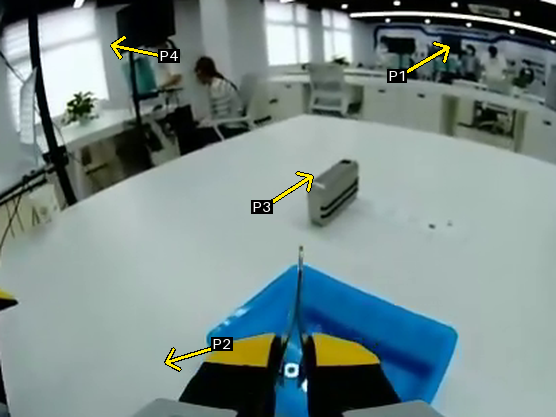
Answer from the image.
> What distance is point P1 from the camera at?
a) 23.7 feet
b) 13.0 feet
b)
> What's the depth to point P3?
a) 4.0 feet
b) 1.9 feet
b)
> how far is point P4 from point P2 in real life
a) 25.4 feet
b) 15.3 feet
b)
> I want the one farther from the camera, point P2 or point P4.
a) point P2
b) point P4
b)
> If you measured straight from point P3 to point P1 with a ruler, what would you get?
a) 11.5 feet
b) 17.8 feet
b)
